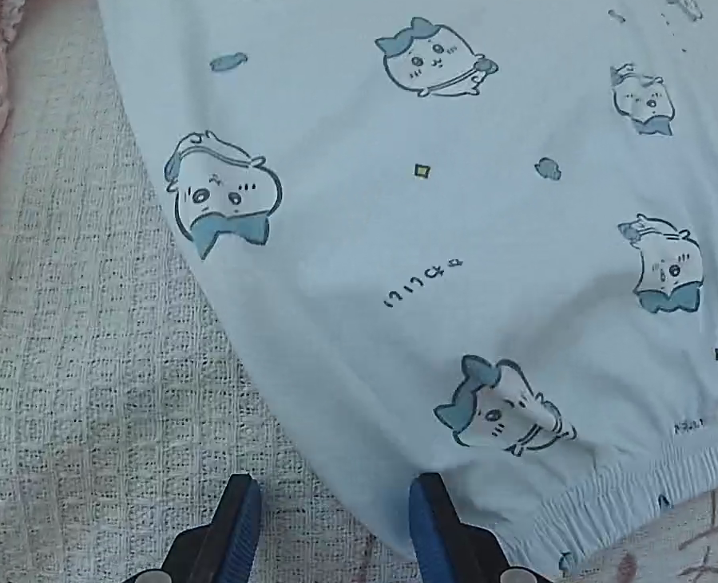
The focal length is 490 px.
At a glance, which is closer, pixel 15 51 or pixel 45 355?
pixel 45 355

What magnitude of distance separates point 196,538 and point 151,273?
7.4 centimetres

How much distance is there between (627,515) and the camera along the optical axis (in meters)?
0.117

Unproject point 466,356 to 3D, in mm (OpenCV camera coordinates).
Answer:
(28, 16, 126)

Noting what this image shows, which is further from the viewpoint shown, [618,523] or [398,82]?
[398,82]

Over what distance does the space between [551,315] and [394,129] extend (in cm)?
7.3

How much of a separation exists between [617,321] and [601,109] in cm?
8.7

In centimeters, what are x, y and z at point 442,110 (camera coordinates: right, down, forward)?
(2.7, -6.0, 15.3)

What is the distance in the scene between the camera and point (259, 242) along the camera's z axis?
130 millimetres

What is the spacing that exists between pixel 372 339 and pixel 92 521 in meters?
0.089

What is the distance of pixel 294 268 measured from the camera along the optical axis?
0.129m

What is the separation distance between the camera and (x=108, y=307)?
123 millimetres

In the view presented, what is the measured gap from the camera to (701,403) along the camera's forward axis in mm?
129

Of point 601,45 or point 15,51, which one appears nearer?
point 15,51

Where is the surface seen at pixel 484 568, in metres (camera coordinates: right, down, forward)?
(0.024, 0.049, 0.076)

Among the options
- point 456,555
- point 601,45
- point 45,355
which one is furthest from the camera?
point 601,45

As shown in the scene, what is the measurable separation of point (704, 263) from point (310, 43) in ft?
0.521

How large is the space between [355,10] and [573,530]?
189mm

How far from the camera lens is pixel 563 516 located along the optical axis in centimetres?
11.7

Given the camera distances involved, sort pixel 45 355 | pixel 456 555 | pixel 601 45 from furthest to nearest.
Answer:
pixel 601 45, pixel 45 355, pixel 456 555

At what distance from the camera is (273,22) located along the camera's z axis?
0.161 m

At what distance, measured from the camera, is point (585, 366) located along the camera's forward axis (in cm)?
12.9

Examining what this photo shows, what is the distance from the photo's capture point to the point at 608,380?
12.8 centimetres
